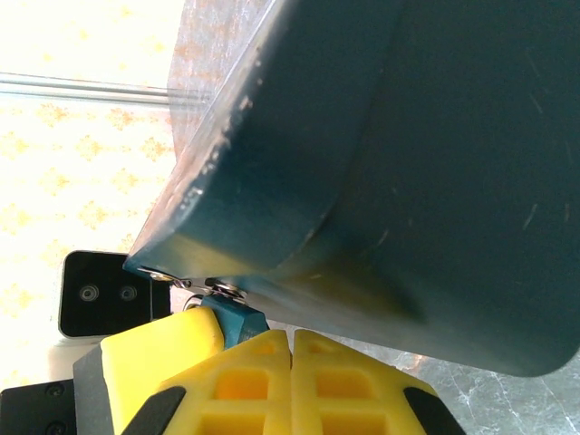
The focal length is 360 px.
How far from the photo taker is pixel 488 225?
0.062 m

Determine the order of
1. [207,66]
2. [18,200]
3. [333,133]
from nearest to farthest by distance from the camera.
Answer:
[333,133] → [207,66] → [18,200]

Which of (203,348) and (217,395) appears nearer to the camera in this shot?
(217,395)

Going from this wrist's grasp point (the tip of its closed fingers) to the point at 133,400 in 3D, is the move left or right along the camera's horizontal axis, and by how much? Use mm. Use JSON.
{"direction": "left", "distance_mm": 44}

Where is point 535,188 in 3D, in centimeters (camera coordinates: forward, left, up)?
(6.4, -4.4, 0.5)

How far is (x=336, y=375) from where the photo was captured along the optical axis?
0.072 metres

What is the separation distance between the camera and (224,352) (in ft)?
0.252

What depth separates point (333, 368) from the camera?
7.2 centimetres

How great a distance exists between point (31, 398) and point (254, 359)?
0.112m

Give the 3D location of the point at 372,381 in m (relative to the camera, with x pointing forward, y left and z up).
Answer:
(0.067, -0.015, -0.032)

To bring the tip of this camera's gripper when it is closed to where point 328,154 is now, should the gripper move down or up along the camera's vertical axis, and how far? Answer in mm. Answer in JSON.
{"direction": "up", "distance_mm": 44}

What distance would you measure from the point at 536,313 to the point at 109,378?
0.111 metres

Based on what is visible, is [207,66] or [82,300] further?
[207,66]

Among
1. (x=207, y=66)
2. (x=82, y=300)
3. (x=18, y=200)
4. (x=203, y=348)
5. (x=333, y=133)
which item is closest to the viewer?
(x=333, y=133)

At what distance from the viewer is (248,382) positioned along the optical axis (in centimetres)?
7.3

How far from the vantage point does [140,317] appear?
0.178m

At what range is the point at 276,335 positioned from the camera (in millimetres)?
85

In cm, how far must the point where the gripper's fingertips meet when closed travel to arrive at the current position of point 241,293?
2.5

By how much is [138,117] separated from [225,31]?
0.456m

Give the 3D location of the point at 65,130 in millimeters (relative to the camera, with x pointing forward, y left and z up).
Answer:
(702, 456, 169)

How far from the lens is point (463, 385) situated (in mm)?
156

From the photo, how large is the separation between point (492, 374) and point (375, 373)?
106 mm

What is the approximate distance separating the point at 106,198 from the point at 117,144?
0.120 metres

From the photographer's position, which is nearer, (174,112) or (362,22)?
(362,22)

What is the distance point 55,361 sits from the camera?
0.525ft

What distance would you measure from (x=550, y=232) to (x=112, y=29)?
72.5 cm

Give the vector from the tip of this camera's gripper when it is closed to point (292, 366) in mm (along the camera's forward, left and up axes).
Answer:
(-22, 1, 5)
